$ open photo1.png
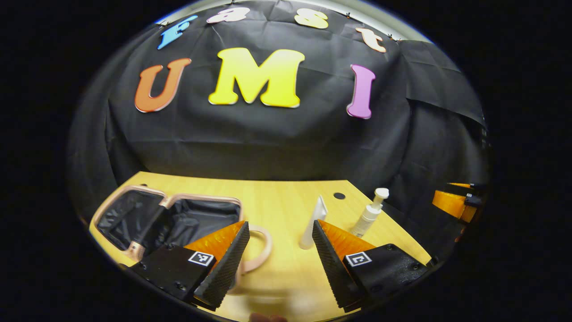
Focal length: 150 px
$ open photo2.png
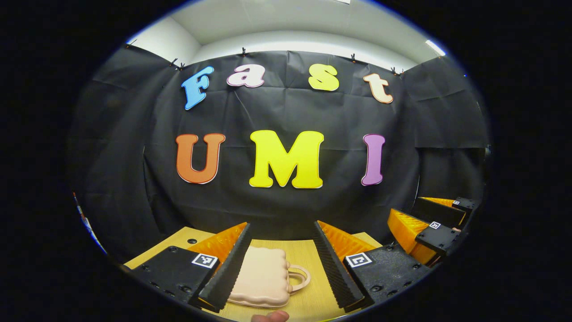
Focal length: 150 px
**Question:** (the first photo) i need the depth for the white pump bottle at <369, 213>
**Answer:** The white pump bottle at <369, 213> sits about 9.9 in away.

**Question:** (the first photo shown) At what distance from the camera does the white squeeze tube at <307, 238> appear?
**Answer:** Close to 10.0 in.

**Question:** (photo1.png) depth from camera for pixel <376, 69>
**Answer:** Pixel <376, 69> sits about 17.5 in away.

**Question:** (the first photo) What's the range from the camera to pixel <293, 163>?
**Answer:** 22.3 in, roughly.

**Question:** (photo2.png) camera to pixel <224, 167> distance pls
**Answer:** It's about 24.2 in away.

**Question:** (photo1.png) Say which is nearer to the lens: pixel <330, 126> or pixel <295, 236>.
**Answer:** Pretty sure it's pixel <295, 236>.

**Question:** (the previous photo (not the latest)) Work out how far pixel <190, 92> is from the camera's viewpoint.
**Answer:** About 15.1 in from the camera.

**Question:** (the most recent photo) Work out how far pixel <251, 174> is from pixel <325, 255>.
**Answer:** approx 21.9 in

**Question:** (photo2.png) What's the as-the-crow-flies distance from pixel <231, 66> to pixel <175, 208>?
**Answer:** They're about 40.3 in apart.

